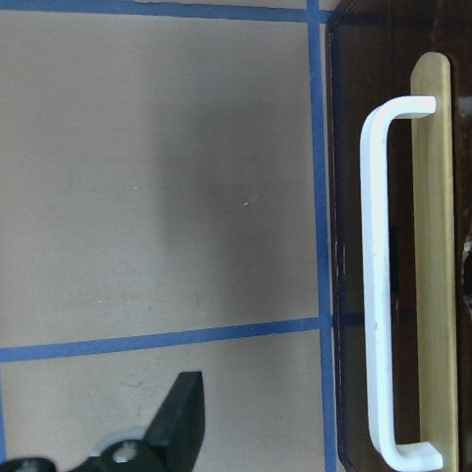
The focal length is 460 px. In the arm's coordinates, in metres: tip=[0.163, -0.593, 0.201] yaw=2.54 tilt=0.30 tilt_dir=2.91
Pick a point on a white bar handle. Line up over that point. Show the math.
White bar handle: pixel (405, 457)
Where the gripper would land: (248, 260)
Offset right in the image: about 0.046 m
Offset up in the image: about -0.069 m
Image right, in the arm's axes = (cos(yaw), sin(yaw)) = (cos(2.54), sin(2.54)) = (-0.824, 0.566)
Image up, in the arm's axes = (-sin(yaw), cos(yaw)) = (-0.566, -0.824)
Move = offset right * image right + offset up * image up = 0.046 * (-0.824, 0.566) + (-0.069) * (-0.566, -0.824) = (0.001, 0.083) m
Goal = tip + move = (0.163, -0.593) + (0.001, 0.083) = (0.164, -0.510) m
Distance to move = sqrt(0.001^2 + 0.083^2) = 0.083 m
Lined up before moving (within 0.02 m)? 0.083 >= 0.02, so no
